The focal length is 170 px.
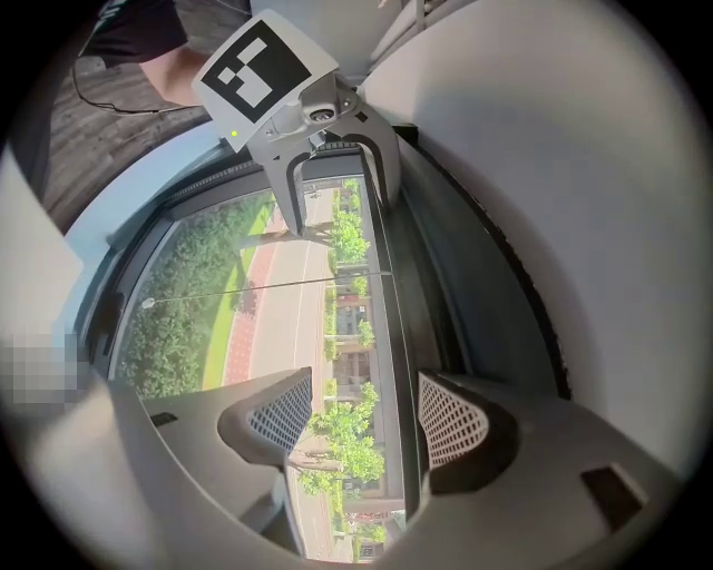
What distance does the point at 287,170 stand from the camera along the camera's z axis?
0.381 ft

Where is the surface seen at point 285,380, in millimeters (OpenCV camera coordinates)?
(-41, 50, 83)

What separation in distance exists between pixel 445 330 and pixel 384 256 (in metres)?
0.075

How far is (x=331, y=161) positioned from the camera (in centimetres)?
29.2

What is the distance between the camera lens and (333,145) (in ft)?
0.921

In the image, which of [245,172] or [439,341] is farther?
[245,172]

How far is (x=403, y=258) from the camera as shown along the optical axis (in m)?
0.135

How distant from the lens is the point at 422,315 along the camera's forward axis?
0.116 metres

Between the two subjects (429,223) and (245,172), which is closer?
(429,223)

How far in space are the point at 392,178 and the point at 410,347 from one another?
0.144m

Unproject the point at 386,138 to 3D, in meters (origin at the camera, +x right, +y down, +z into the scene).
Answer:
(0.021, -0.122, 0.107)

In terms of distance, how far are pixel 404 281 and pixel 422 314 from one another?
29 mm

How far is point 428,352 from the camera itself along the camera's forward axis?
4.23 inches

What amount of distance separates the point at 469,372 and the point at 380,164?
177mm

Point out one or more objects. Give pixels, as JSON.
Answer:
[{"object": "rail", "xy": [407, 366]}]

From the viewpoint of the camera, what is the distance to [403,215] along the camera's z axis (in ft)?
0.487

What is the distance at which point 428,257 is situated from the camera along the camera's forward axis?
130 mm
